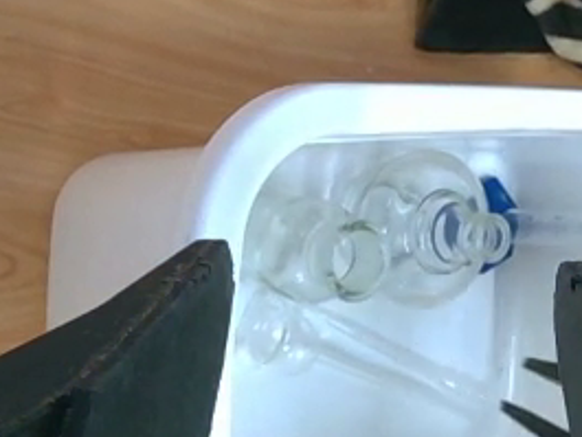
[request] Please report the distance between the lens and the surface at (40, 121). Measure in millimetres. A rough figure will do. Write numbers in words.
[reply] three hundred sixty-six millimetres
[request] Check the photo: how much farther is the surface at (486, 273) than the surface at (365, 211)? Measure in millimetres. A rough figure will do. Write numbers in words.
[reply] eighty-two millimetres
[request] Estimate the distance between the camera and the surface at (238, 80). Measure in millimetres. A rough figure will do. Write numbers in words.
[reply] four hundred fourteen millimetres
[request] how far away is the surface at (12, 374) from the surface at (365, 211)
Measure in millimetres. A rough figure will do. Write numbers in words.
[reply] three hundred thirty-seven millimetres
[request] Ranking the surface at (321, 402) and the surface at (185, 319) by distance from the camera, which comes out farther?
[reply] the surface at (321, 402)
